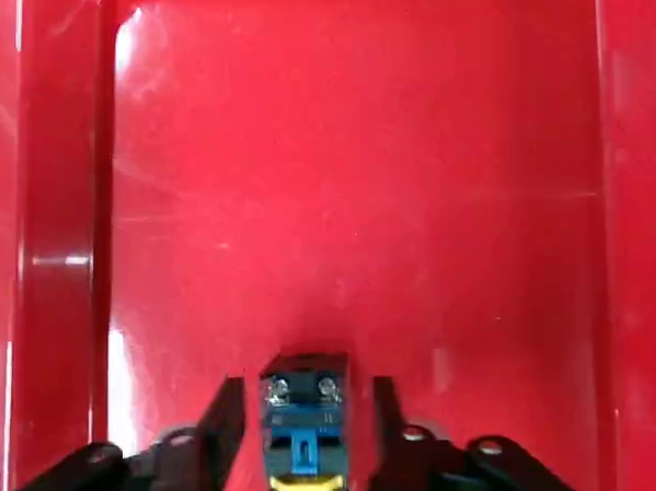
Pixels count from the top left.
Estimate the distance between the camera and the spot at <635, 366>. Looks like 0.155 meters.
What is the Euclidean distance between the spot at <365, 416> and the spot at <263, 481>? Looks like 0.050 meters.
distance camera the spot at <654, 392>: It's roughly 0.149 meters from the lens.
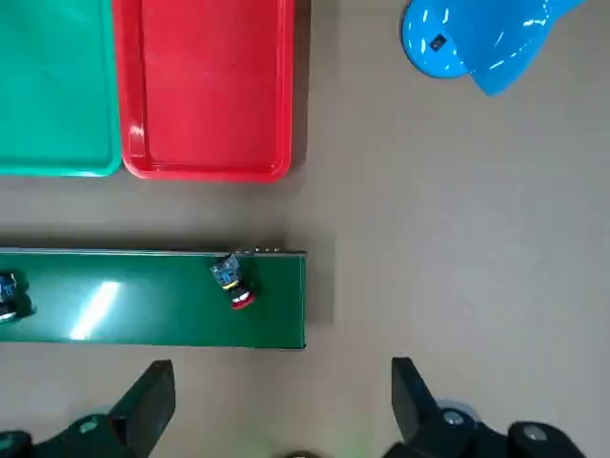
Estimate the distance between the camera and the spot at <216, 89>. Looks like 0.576 meters.
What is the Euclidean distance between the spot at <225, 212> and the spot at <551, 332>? Looks like 0.608 meters.
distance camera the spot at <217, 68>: It's roughly 0.569 meters from the lens.
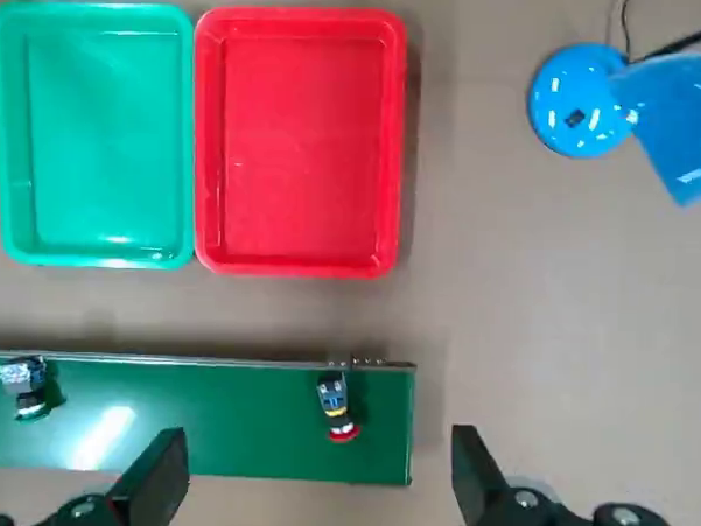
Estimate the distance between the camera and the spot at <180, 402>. Looks like 0.570 meters.
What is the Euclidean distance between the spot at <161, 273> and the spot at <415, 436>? Looks like 0.424 meters.
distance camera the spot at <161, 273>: It's roughly 0.624 meters from the lens.
